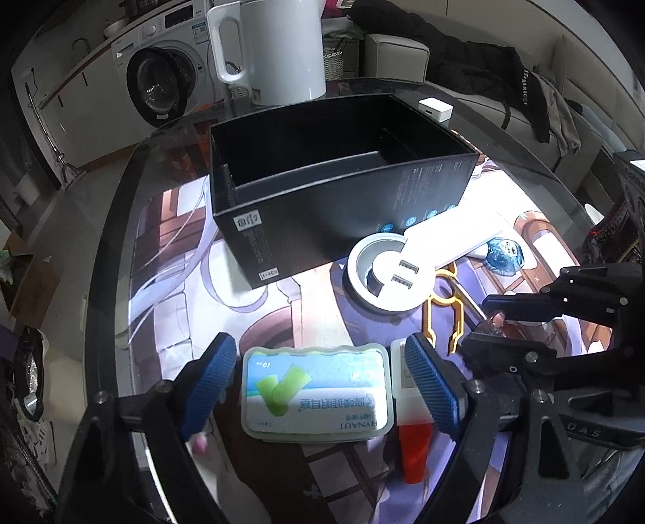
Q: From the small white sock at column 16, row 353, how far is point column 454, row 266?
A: I can't find the small white sock in this picture.
Q: Give the 3D distance separating the open black box at column 331, row 181 and point column 500, row 101.
A: About 119.9 centimeters, straight-line.
